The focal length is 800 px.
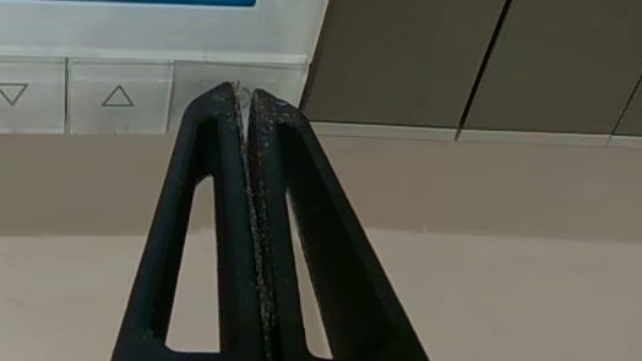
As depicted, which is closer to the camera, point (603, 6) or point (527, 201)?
point (603, 6)

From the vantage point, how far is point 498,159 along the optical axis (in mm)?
175

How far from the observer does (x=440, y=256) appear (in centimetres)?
19.6

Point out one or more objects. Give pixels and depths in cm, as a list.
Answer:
- up-arrow key (118, 98): 11.9 cm
- end button (282, 81): 12.4 cm

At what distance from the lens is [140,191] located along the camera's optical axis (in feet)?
0.52

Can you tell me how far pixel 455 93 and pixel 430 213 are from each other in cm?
5.2

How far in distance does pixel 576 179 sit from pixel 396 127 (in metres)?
0.06

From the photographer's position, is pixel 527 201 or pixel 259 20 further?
pixel 527 201

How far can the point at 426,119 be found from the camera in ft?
0.46

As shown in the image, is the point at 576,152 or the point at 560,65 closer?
the point at 560,65

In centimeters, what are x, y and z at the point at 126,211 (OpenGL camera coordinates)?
(-4.0, -0.6, -16.2)

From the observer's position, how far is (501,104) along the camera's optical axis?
141 millimetres

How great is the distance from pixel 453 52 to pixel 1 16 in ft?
0.23

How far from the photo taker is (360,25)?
12.4 cm

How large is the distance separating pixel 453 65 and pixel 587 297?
0.11m

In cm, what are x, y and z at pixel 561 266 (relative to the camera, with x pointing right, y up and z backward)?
(5.7, -2.1, -20.9)

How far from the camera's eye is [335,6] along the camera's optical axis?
0.394 feet

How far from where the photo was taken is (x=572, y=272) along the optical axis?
21.2 cm
